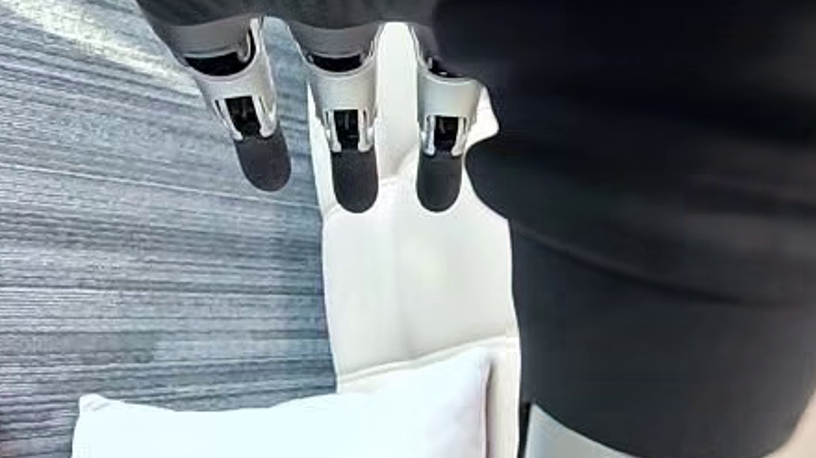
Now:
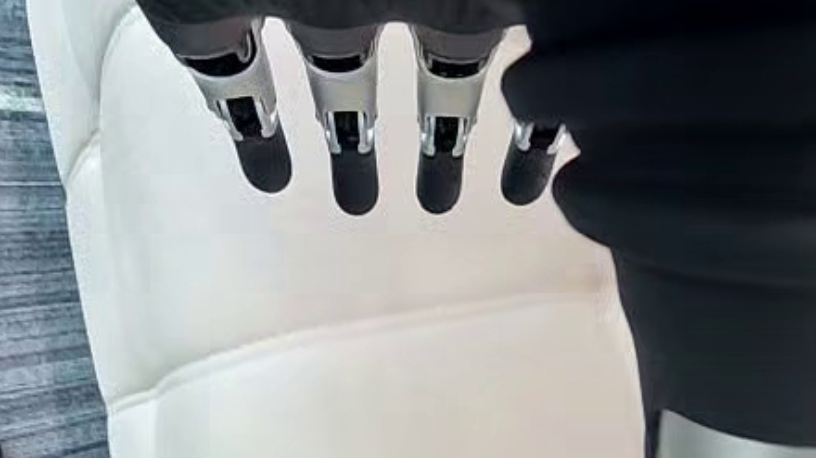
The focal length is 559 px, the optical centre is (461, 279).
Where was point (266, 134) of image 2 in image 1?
on the gripper
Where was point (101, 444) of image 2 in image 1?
hidden
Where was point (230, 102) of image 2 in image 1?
on the gripper
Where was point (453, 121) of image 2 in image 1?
on the gripper
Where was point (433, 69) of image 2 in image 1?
on the gripper
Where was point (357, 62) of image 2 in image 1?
on the gripper
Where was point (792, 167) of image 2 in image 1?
on the gripper
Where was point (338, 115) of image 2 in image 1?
on the gripper
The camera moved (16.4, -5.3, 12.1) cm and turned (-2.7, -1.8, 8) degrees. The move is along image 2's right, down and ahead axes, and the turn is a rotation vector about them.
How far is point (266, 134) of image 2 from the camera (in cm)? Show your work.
Same point in image 1: it moves with the camera, so can't triangulate
Depth ~ 15.2 cm
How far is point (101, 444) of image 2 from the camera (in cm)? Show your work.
Same point in image 1: hidden, so can't triangulate
Depth ~ 59.3 cm
